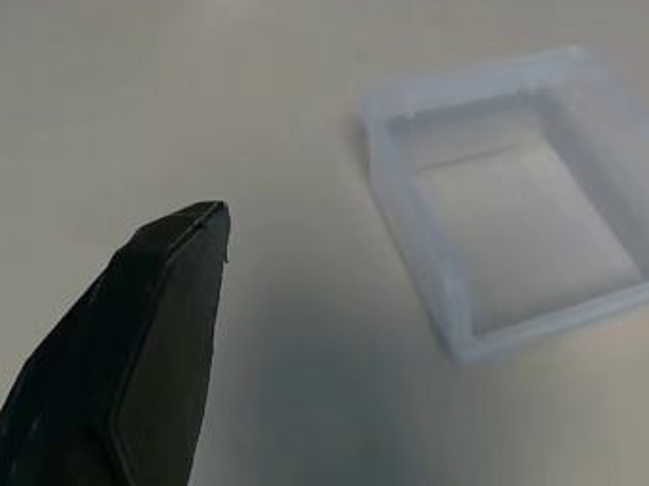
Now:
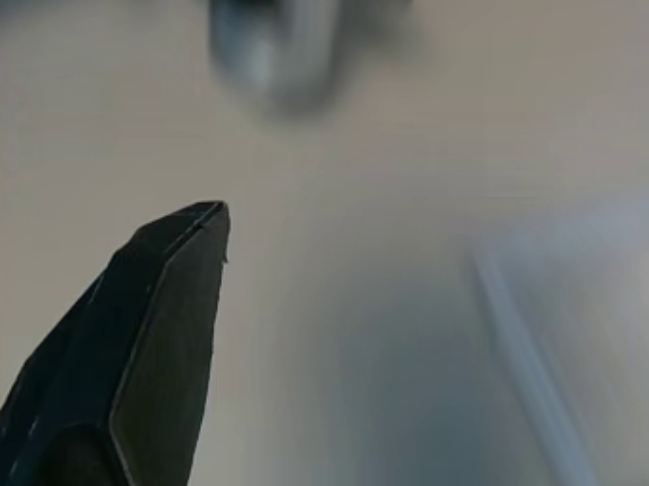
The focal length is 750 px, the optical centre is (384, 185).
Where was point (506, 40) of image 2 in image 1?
out of view
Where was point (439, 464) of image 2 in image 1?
[298, 308]
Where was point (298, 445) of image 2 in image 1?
hidden
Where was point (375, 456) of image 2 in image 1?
[235, 303]
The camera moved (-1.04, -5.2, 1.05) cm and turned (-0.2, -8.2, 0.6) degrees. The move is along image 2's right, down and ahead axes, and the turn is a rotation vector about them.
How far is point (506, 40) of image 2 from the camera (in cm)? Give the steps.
Match in image 1: out of view, so can't triangulate
Estimated depth ≈ 40.2 cm
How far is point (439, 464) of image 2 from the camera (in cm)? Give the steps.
Match in image 1: (298, 308)
Lens distortion: small
With the camera's turn undone = (298, 308) rotated by (0.2, 8.2, -0.6) degrees = (407, 305)
Disparity in y = 305 − 464 = -159 px
Pixels from centre = 305 − 185 = 120 px
Depth = (focal length × move down − pixels from centre × move ahead) ÷ disparity = (750 × (-5.2) − 120 × 1.05) ÷ (-159) = (-3900 − 126) ÷ (-159) = -4026 ÷ (-159) = 25.3 cm
